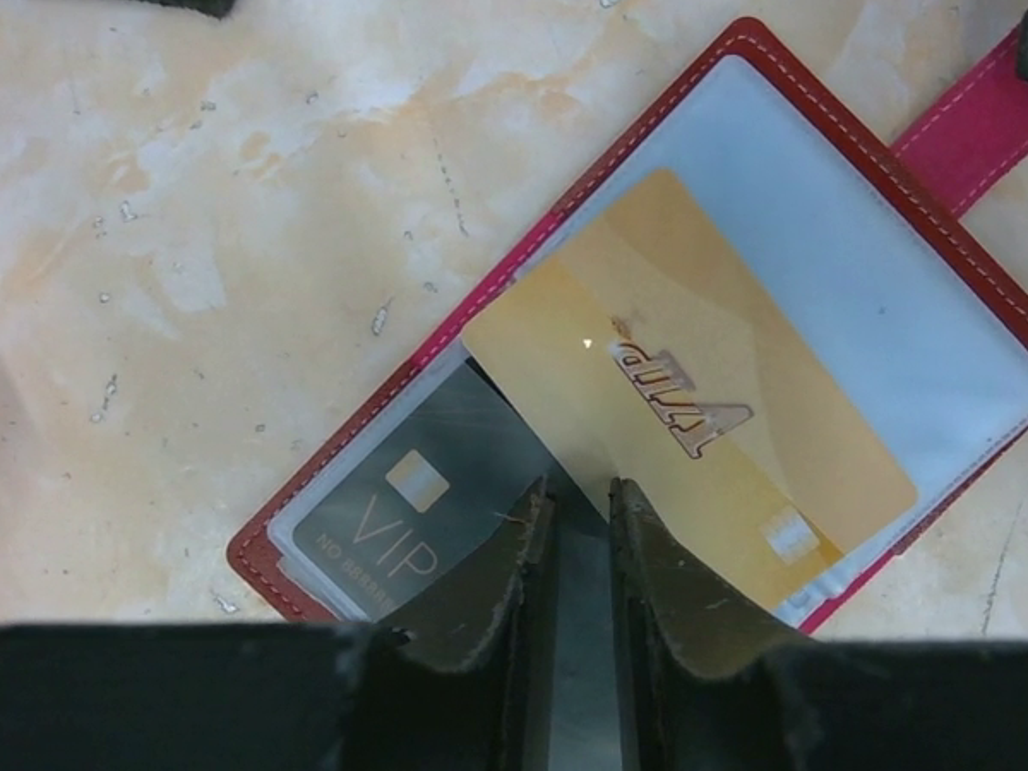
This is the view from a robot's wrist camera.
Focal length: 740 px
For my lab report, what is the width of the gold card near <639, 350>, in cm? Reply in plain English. Close to 5.3 cm.
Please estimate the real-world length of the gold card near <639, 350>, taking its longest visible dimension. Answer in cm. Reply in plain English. 8.5 cm or so.
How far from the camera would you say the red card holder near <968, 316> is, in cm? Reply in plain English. Depth: 15.0 cm.
